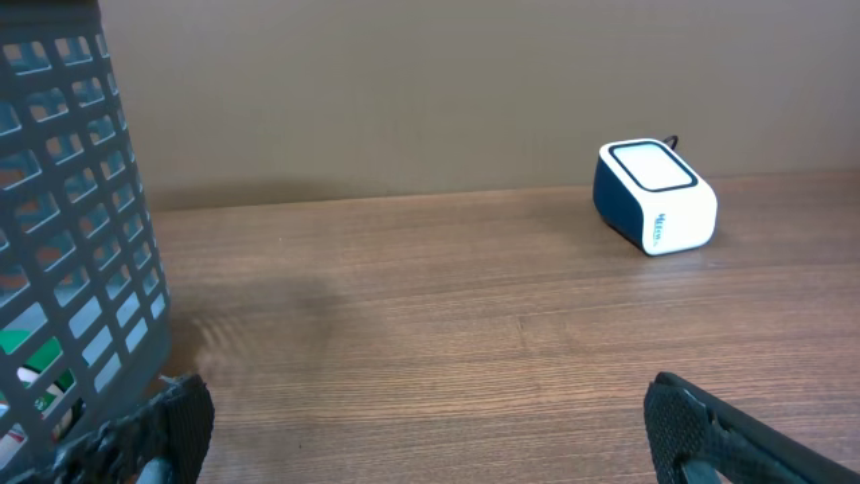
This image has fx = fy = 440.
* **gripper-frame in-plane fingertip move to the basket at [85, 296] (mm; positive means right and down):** [-199, 65]
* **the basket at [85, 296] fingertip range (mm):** 251
